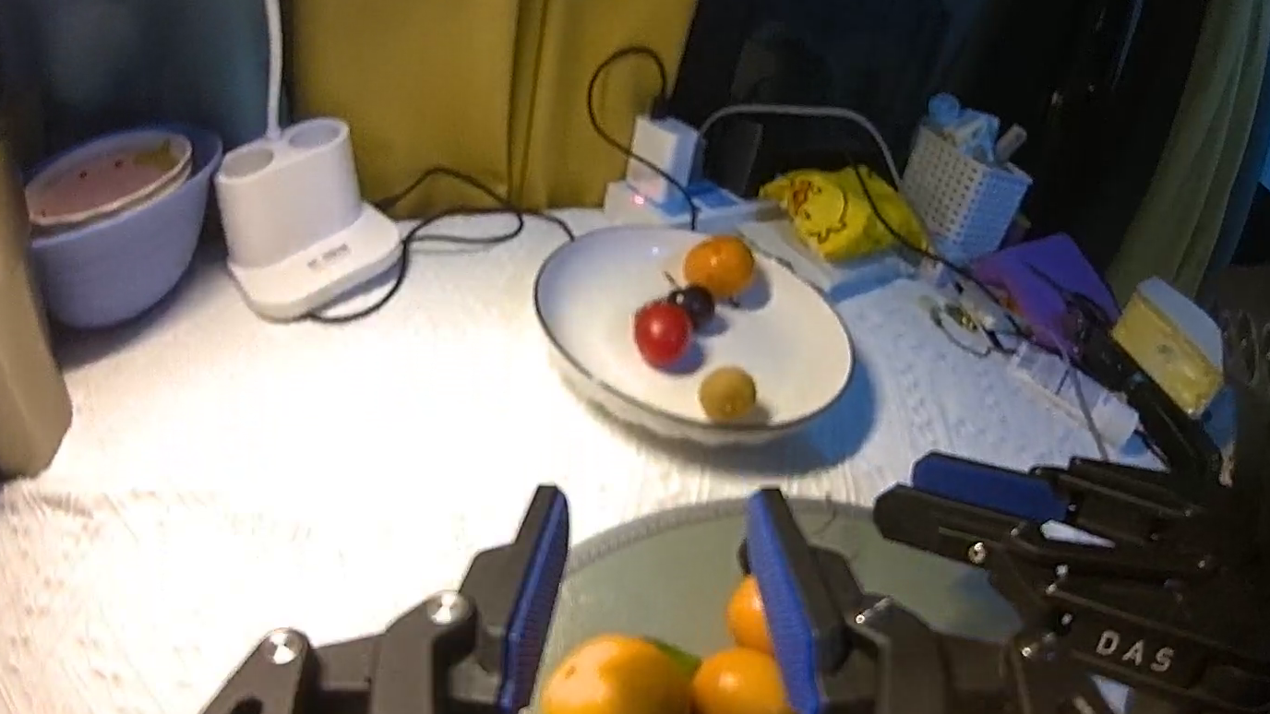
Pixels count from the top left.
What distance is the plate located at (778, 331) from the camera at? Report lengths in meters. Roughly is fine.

Around 0.35 m

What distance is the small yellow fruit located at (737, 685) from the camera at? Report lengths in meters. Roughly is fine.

Around 0.15 m

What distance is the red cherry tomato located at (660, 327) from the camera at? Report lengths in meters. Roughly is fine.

Around 0.28 m

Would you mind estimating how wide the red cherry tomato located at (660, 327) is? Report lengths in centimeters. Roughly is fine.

Around 3 cm

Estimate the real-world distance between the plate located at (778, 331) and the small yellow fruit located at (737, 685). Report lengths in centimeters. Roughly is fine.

Around 23 cm

